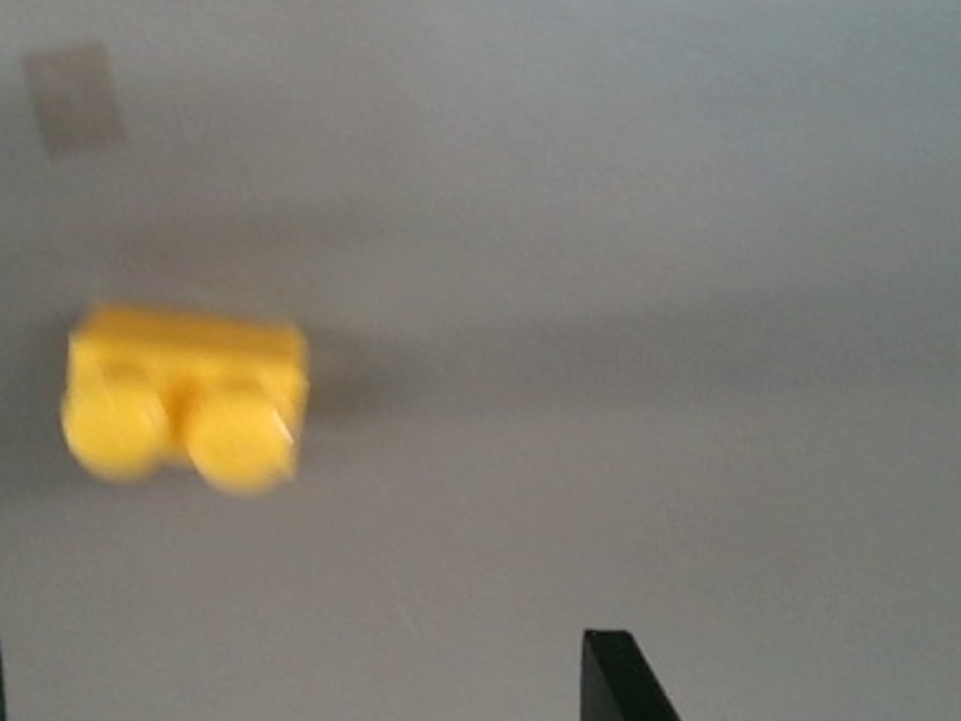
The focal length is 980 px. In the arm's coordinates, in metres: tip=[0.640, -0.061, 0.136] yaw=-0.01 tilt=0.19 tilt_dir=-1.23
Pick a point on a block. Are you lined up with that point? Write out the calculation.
Block: pixel (203, 392)
Where the gripper would land: (293, 405)
Error right in the image ≈ -0.025 m
Error up in the image ≈ 0.005 m
Image right, in the arm's axes = (cos(yaw), sin(yaw)) = (cos(-0.01), sin(-0.01)) = (1.000, -0.010)
Image up, in the arm's axes = (-sin(yaw), cos(yaw)) = (0.010, 1.000)
Move = error right × image right + error up × image up = -0.025 × (1.000, -0.010) + 0.005 × (0.010, 1.000) = (-0.025, 0.005) m
Goal = tip + move = (0.640, -0.061) + (-0.025, 0.005) = (0.615, -0.056) m
Length of the move = √((-0.025)² + 0.005²) = 0.025 m
Lined up (within 0.02 m)? 0.025 ≥ 0.02, so no
